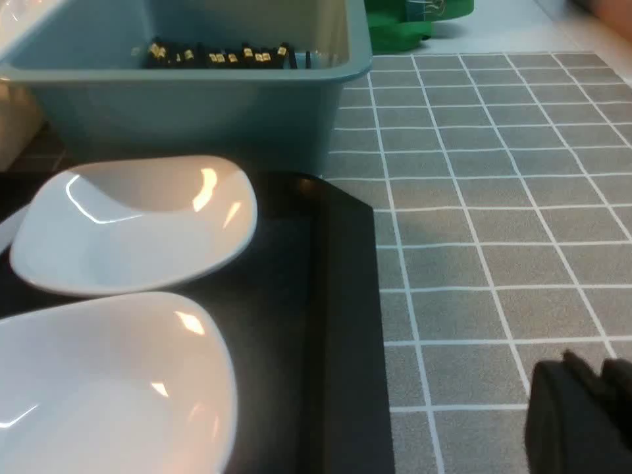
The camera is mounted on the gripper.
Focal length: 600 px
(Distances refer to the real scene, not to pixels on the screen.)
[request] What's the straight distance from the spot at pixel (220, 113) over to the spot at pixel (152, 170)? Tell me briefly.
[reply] Approximately 6.2 cm.
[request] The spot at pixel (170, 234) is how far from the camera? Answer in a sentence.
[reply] The spot at pixel (170, 234) sits about 37.9 cm away.
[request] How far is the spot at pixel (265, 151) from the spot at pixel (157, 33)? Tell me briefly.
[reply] About 26.3 cm, straight-line.
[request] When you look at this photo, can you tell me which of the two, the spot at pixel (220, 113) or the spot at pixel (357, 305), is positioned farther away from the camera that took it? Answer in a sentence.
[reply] The spot at pixel (220, 113) is the farther one.
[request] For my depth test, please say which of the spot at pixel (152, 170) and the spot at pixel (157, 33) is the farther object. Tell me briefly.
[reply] the spot at pixel (157, 33)
